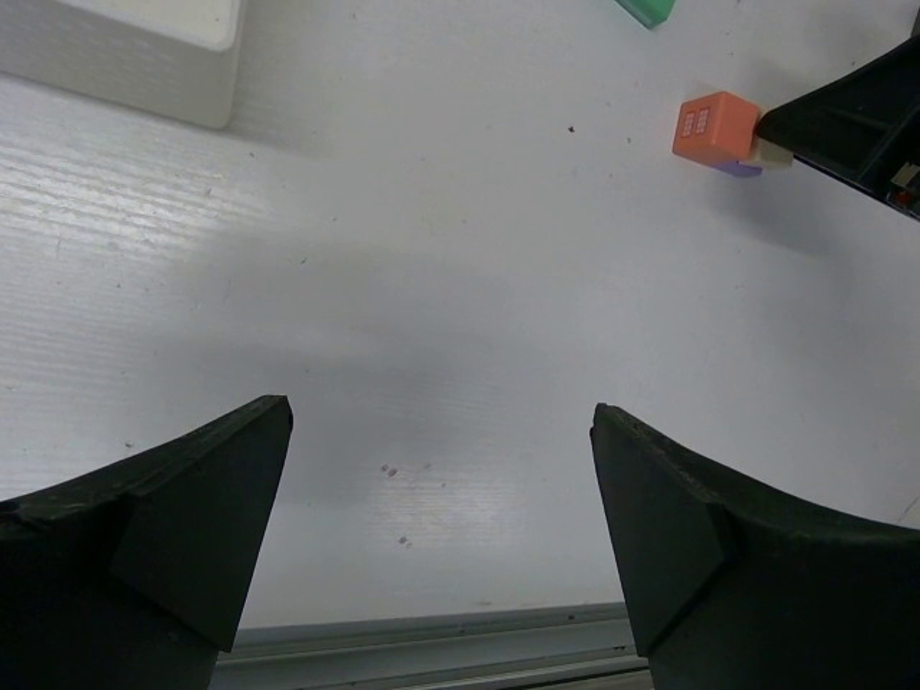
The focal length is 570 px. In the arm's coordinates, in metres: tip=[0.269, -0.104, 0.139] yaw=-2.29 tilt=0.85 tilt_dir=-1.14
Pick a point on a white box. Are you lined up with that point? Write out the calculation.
White box: pixel (158, 56)
Going straight down, the gripper lands at: (334, 353)
Gap right in the picture ~ -0.064 m
Gap up in the picture ~ 0.097 m
Picture right, in the arm's axes = (cos(yaw), sin(yaw)) = (cos(-2.29), sin(-2.29)) = (-0.659, -0.752)
Picture up, in the arm's axes = (-sin(yaw), cos(yaw)) = (0.752, -0.659)
Move = gap right * picture right + gap up * picture up = -0.064 * (-0.659, -0.752) + 0.097 * (0.752, -0.659) = (0.115, -0.016) m
Goal = tip + move = (0.269, -0.104) + (0.115, -0.016) = (0.384, -0.120) m
Length of the move = sqrt(0.115**2 + (-0.016)**2) = 0.116 m
Lined up (within 0.02 m)? 0.116 >= 0.02, so no
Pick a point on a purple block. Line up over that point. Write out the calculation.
Purple block: pixel (736, 168)
Going straight down, the gripper lands at: (334, 353)
Gap right in the picture ~ 0.238 m
Gap up in the picture ~ 0.100 m
Picture right, in the arm's axes = (cos(yaw), sin(yaw)) = (cos(-2.29), sin(-2.29)) = (-0.659, -0.752)
Picture up, in the arm's axes = (-sin(yaw), cos(yaw)) = (0.752, -0.659)
Move = gap right * picture right + gap up * picture up = 0.238 * (-0.659, -0.752) + 0.100 * (0.752, -0.659) = (-0.082, -0.245) m
Goal = tip + move = (0.269, -0.104) + (-0.082, -0.245) = (0.187, -0.349) m
Length of the move = sqrt((-0.082)**2 + (-0.245)**2) = 0.258 m
Lined up to begin with (within 0.02 m)? 0.258 >= 0.02, so no
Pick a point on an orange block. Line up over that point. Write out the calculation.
Orange block: pixel (716, 122)
Going straight down, the gripper lands at: (334, 353)
Gap right in the picture ~ 0.199 m
Gap up in the picture ~ 0.119 m
Picture right, in the arm's axes = (cos(yaw), sin(yaw)) = (cos(-2.29), sin(-2.29)) = (-0.659, -0.752)
Picture up, in the arm's axes = (-sin(yaw), cos(yaw)) = (0.752, -0.659)
Move = gap right * picture right + gap up * picture up = 0.199 * (-0.659, -0.752) + 0.119 * (0.752, -0.659) = (-0.042, -0.228) m
Goal = tip + move = (0.269, -0.104) + (-0.042, -0.228) = (0.227, -0.332) m
Length of the move = sqrt((-0.042)**2 + (-0.228)**2) = 0.232 m
Lined up to begin with (within 0.02 m)? 0.232 >= 0.02, so no
